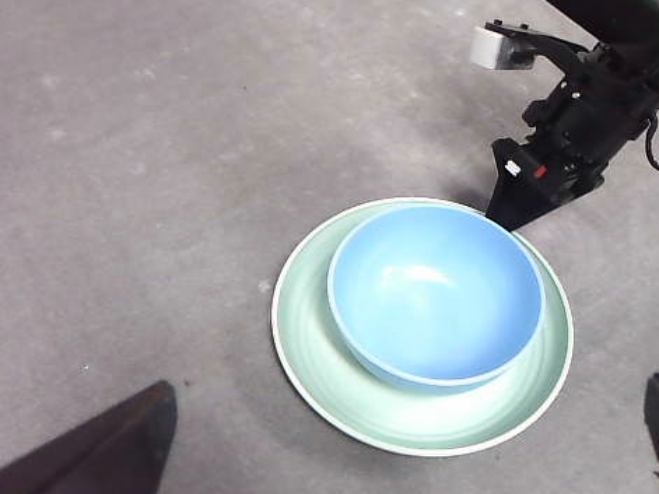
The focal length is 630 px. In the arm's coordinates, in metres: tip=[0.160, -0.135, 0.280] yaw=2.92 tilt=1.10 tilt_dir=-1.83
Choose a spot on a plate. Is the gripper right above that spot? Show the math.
Plate: at (398, 420)
Going straight down, the gripper lands: below the image
Offset right in the image ≈ 0.009 m
Offset up in the image ≈ 0.126 m
Image right, in the arm's axes = (cos(yaw), sin(yaw)) = (cos(2.92), sin(2.92)) = (-0.976, 0.220)
Image up, in the arm's axes = (-sin(yaw), cos(yaw)) = (-0.220, -0.976)
Move = offset right × image right + offset up × image up = 0.009 × (-0.976, 0.220) + 0.126 × (-0.220, -0.976) = (-0.037, -0.121) m
New position = tip + move = (0.160, -0.135) + (-0.037, -0.121) = (0.123, -0.256) m
Length of the move = √((-0.037)² + (-0.121)²) = 0.127 m
Lined up (within 0.02 m)? 0.127 ≥ 0.02, so no
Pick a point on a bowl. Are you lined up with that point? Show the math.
Bowl: at (438, 298)
Going straight down, the gripper lands: below the image
Offset right in the image ≈ 0.036 m
Offset up in the image ≈ 0.214 m
Image right, in the arm's axes = (cos(yaw), sin(yaw)) = (cos(2.92), sin(2.92)) = (-0.976, 0.220)
Image up, in the arm's axes = (-sin(yaw), cos(yaw)) = (-0.220, -0.976)
Move = offset right × image right + offset up × image up = 0.036 × (-0.976, 0.220) + 0.214 × (-0.220, -0.976) = (-0.082, -0.201) m
New position = tip + move = (0.160, -0.135) + (-0.082, -0.201) = (0.078, -0.336) m
Length of the move = √((-0.082)² + (-0.201)²) = 0.217 m
Lined up (within 0.02 m)? 0.217 ≥ 0.02, so no
